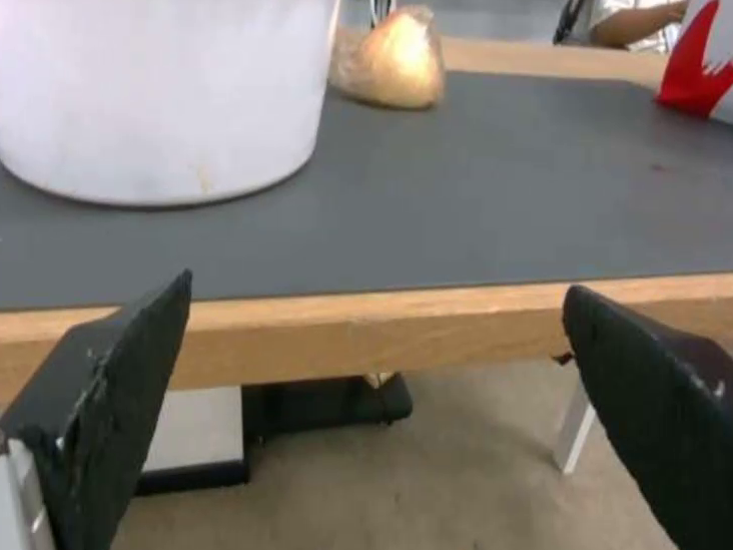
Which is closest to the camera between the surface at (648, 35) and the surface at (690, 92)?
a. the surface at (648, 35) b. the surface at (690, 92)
b
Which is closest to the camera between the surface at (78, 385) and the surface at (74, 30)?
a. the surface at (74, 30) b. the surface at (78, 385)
b
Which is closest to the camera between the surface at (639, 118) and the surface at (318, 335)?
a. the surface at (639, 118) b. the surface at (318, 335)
b
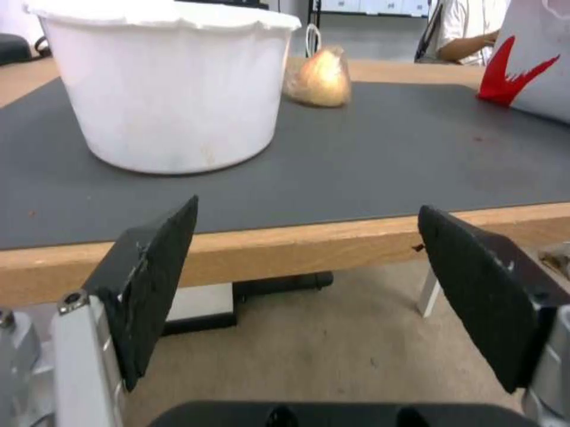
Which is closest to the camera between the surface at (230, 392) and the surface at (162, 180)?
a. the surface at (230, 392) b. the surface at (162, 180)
b
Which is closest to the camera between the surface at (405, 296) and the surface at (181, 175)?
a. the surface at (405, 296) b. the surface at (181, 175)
b
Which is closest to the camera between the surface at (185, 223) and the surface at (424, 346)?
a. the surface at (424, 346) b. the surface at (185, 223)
b
